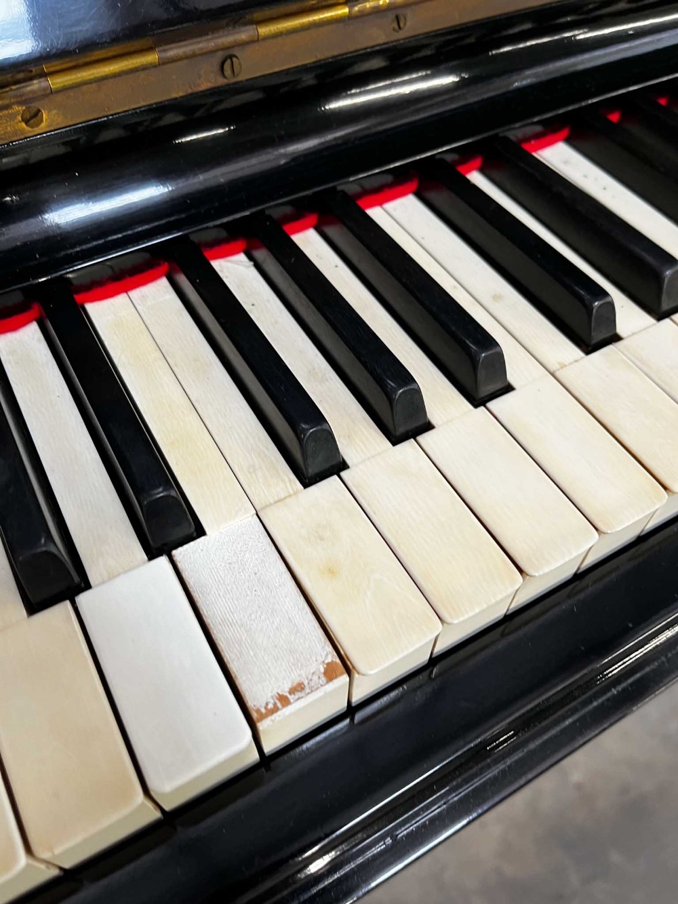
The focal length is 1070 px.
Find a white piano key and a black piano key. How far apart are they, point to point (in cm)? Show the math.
White piano key: pixel (167, 684), depth ≈ 25.3 cm
Black piano key: pixel (115, 424), depth ≈ 28.3 cm
Gap in the image plane ≈ 6.5 cm
Depth gap = 28.3 - 25.3 = 3.0 cm
Total distance = √(gap in the image plane² + depth gap²) = √(6.5² + 3.0²) = 7.2 cm
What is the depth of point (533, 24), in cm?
35.0
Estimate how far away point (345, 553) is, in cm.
27.4
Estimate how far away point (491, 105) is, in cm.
35.0
